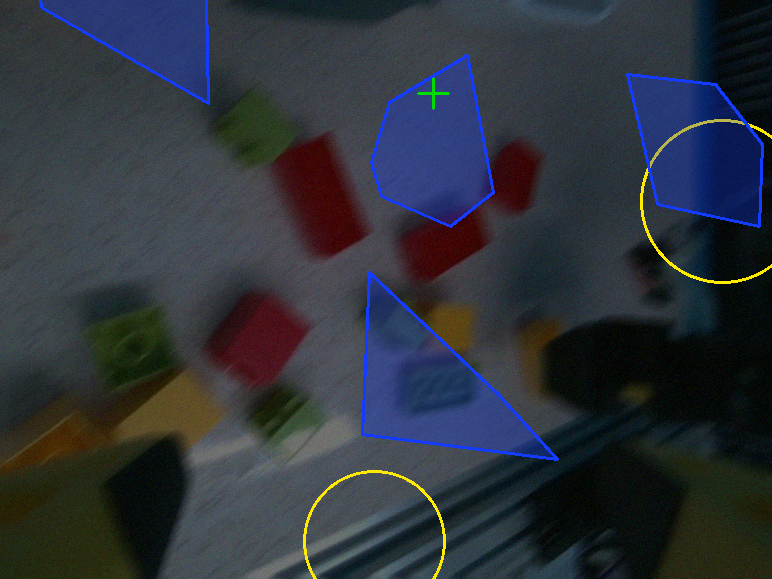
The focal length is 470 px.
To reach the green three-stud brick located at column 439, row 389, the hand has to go right.
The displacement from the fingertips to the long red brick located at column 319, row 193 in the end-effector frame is two inches left, zero inches up and eight inches forward.
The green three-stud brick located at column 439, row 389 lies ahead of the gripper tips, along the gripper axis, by eight inches.
